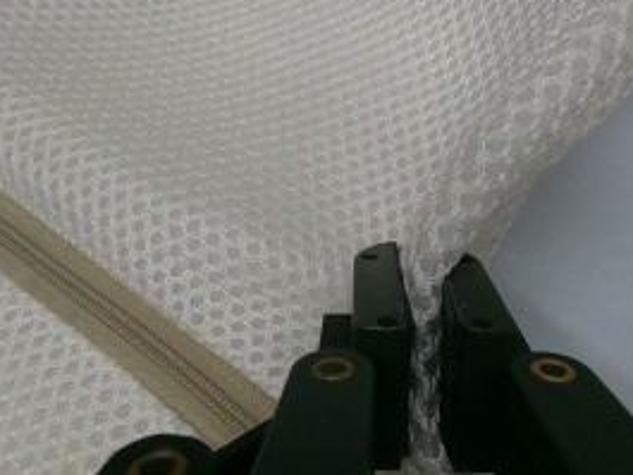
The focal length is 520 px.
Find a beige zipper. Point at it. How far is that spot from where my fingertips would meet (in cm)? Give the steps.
Where the fingertips would meet: pixel (408, 299), depth ≈ 11.2 cm
Beige zipper: pixel (189, 378), depth ≈ 11.7 cm
Ahead = object depth - fingertip depth = 11.7 - 11.2 = 0.5 cm
Right of the fingertips ≈ -4.9 cm
Down from the fingertips ≈ 1.8 cm
Straight-line distance = √(ahead² + right² + down²) = √(0.5² + (-4.9)² + 1.8²) = 5.2 cm
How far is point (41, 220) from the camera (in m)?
0.160
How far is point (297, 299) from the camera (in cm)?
12.1
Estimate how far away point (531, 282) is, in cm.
14.3
